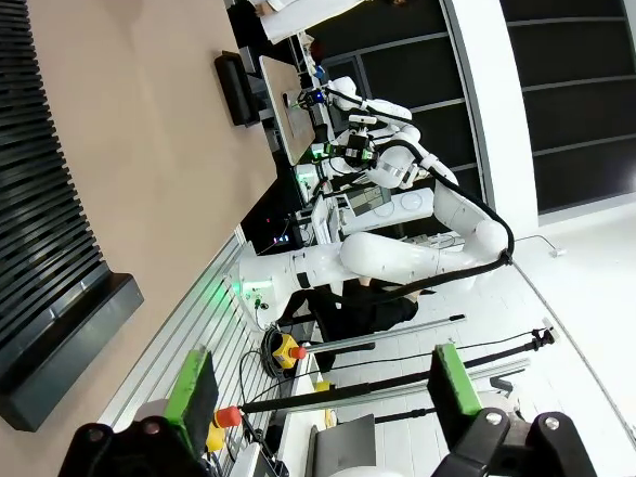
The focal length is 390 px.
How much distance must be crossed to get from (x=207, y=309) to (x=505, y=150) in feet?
15.666

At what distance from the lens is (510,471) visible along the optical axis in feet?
0.291

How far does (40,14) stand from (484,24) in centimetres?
495.2

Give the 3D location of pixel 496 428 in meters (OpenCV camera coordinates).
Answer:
(0.048, 0.051, 0.089)

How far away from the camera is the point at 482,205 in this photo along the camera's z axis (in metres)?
1.003

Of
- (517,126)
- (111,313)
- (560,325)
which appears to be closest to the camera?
(111,313)

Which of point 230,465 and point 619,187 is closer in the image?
point 230,465

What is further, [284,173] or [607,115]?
[607,115]

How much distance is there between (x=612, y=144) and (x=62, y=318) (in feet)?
21.047

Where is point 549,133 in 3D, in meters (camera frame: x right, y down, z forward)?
(3.171, -1.451, 4.599)

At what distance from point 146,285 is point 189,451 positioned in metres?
0.373

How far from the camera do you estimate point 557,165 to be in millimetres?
4755

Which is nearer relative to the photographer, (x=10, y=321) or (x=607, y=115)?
(x=10, y=321)

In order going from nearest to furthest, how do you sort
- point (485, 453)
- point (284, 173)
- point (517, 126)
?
point (485, 453)
point (284, 173)
point (517, 126)

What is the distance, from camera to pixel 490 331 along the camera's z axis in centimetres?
350.3

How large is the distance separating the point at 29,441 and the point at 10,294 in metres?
0.112

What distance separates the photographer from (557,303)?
3.437m

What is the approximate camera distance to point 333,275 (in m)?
1.021

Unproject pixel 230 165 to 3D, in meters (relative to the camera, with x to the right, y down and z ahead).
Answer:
(-0.181, -0.151, 0.787)

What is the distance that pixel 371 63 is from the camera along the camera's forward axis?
14.931 ft

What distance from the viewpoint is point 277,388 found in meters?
1.081

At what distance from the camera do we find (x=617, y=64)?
4044 mm

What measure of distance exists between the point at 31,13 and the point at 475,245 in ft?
3.274
